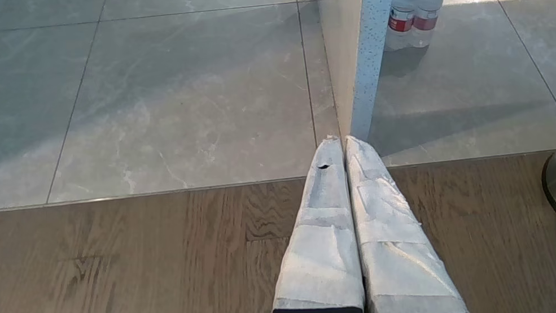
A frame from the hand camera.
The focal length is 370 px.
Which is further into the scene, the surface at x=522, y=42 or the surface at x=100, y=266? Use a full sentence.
In this photo, of the surface at x=522, y=42 and the surface at x=100, y=266, the more distant one is the surface at x=522, y=42.
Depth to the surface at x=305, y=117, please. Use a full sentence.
The camera sees the surface at x=305, y=117 at a depth of 36.3 inches.
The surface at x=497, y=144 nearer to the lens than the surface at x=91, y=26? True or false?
true
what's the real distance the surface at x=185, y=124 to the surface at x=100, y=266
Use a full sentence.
The surface at x=185, y=124 and the surface at x=100, y=266 sit about 14.7 inches from each other.
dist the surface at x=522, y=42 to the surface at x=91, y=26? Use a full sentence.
Measured point to point, the surface at x=522, y=42 and the surface at x=91, y=26 are 50.3 inches apart.
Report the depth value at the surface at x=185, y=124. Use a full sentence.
The camera is separated from the surface at x=185, y=124 by 37.2 inches.
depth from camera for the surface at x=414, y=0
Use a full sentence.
The surface at x=414, y=0 sits 35.2 inches from the camera.
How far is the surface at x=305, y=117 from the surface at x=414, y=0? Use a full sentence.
The surface at x=305, y=117 and the surface at x=414, y=0 are 15.6 inches apart.
